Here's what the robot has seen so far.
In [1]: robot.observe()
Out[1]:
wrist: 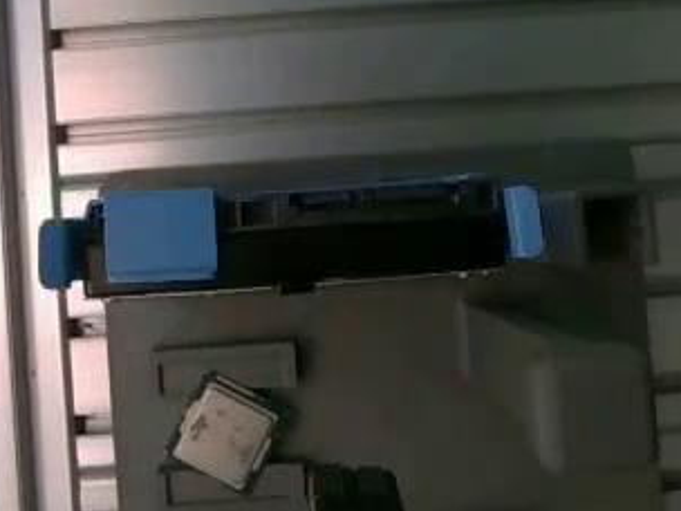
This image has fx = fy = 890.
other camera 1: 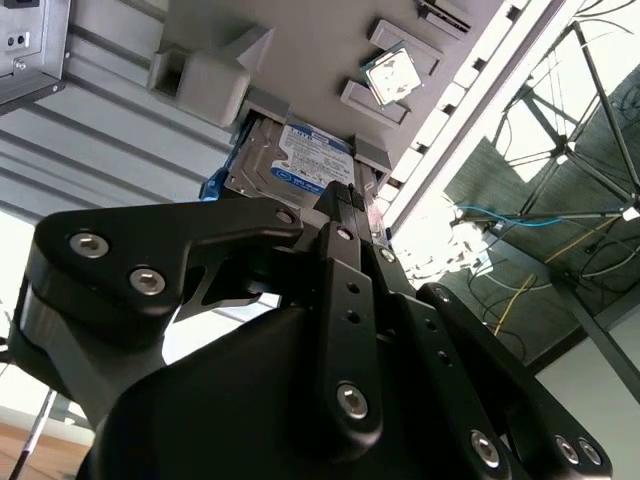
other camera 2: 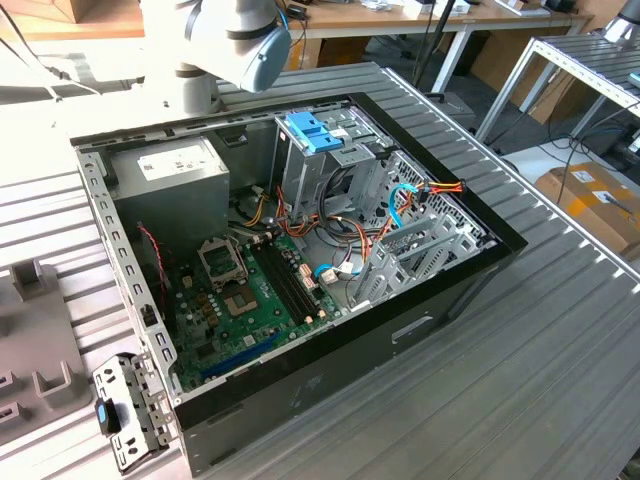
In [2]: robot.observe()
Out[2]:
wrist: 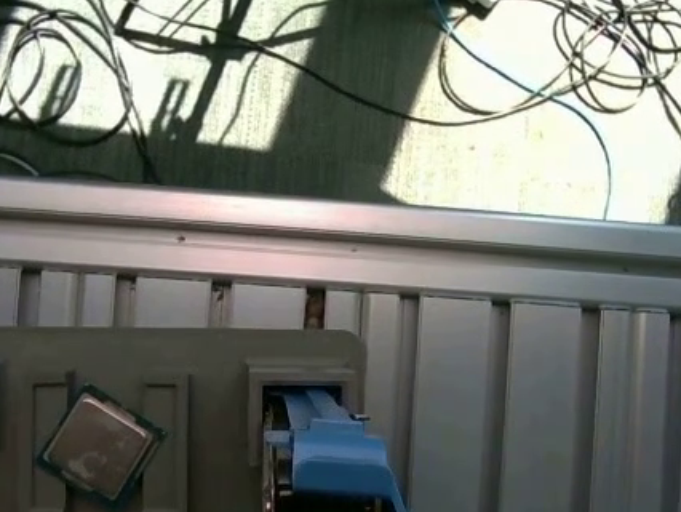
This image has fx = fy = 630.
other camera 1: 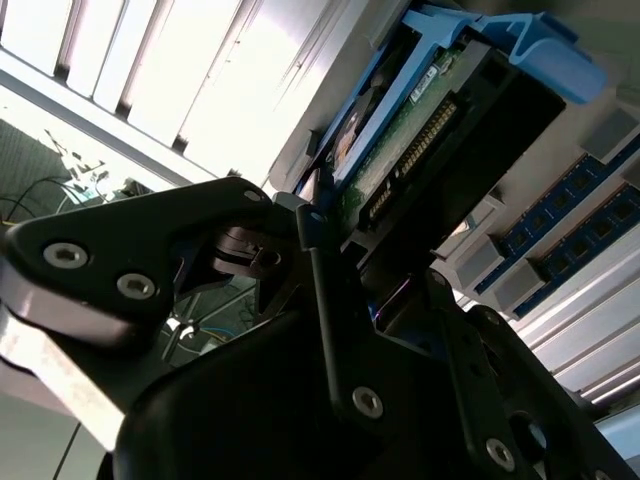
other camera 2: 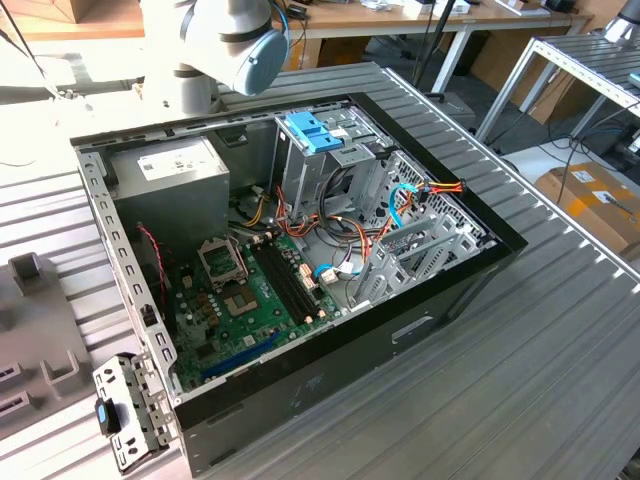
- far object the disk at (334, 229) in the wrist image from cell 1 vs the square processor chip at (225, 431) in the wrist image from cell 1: The square processor chip
